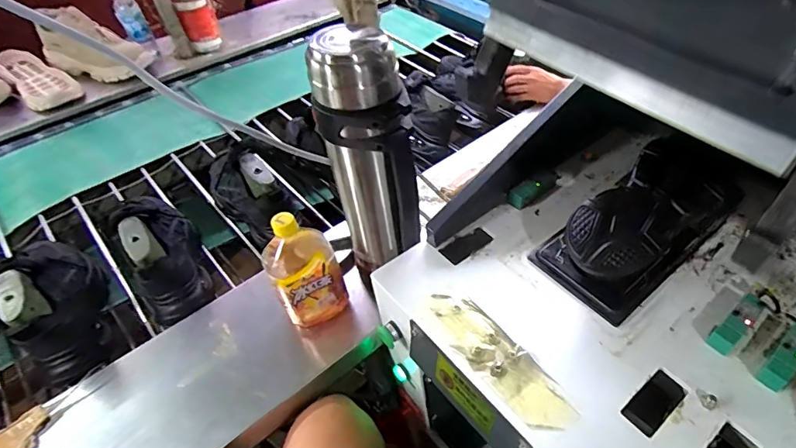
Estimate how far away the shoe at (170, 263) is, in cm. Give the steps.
Edge pixels: (141, 196), (188, 316)
Actual span across the line of sight ≈ 22.1 cm
Span in pixels = √((188 - 141)² + (316 - 196)²) = 129 px
Focal length ≈ 450 px
Distance = focal length × actual span / span in pixels = 450 × 22.1 / 129 = 77.1 cm
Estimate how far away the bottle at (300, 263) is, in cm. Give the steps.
Edge pixels: (275, 214), (331, 319)
Actual span across the line of sight ≈ 17.3 cm
Span in pixels = √((331 - 275)² + (319 - 214)²) = 119 px
Distance = focal length × actual span / span in pixels = 450 × 17.3 / 119 = 65.4 cm
